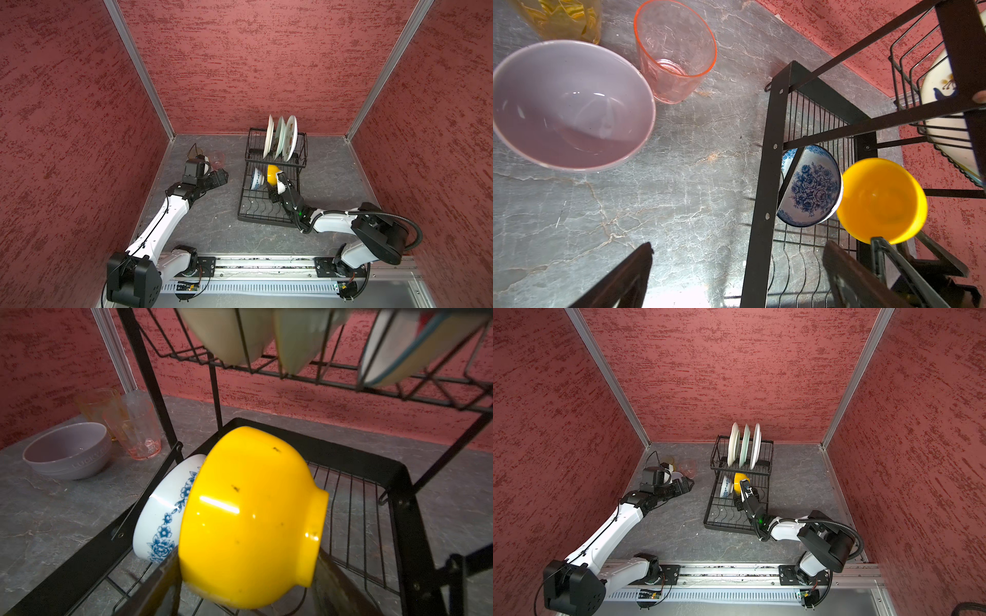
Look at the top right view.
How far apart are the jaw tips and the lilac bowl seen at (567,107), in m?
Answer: 0.243 m
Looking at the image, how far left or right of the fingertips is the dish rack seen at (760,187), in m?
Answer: right 0.038 m
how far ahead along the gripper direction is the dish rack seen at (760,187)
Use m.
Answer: 0.151 m
